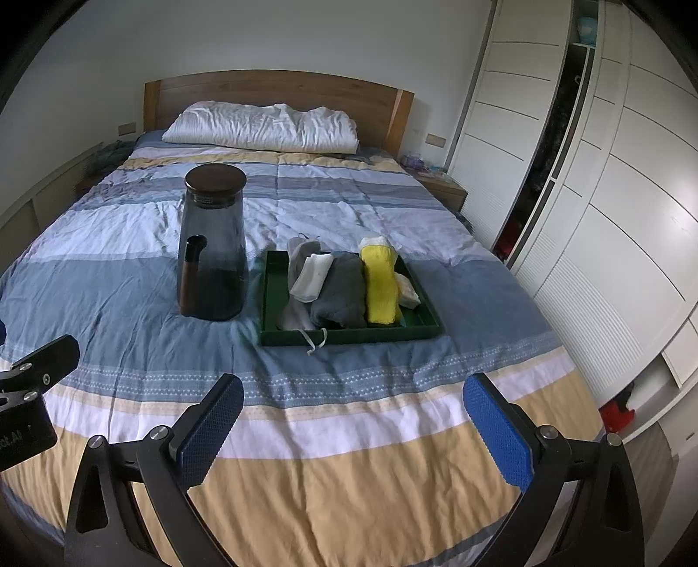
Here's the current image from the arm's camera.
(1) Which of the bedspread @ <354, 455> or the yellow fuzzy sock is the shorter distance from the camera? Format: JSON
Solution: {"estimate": "bedspread"}
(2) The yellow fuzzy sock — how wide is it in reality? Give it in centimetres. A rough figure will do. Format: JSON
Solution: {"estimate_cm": 5}
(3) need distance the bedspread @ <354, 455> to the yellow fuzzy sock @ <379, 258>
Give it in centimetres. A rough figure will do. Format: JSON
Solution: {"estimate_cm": 34}
